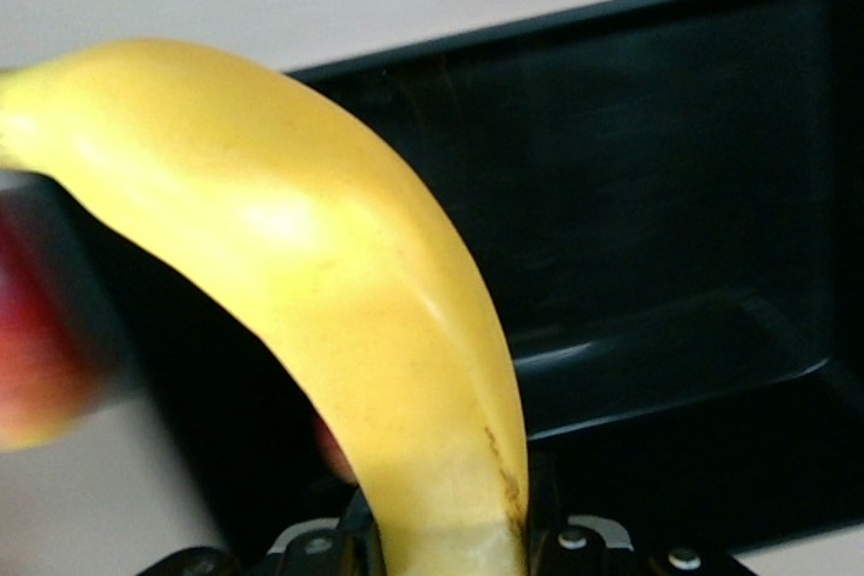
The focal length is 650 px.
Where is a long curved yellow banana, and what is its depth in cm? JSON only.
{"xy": [208, 157], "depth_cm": 9.7}
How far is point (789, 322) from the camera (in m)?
0.358
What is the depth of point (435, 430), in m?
0.116
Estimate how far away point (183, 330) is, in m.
0.260
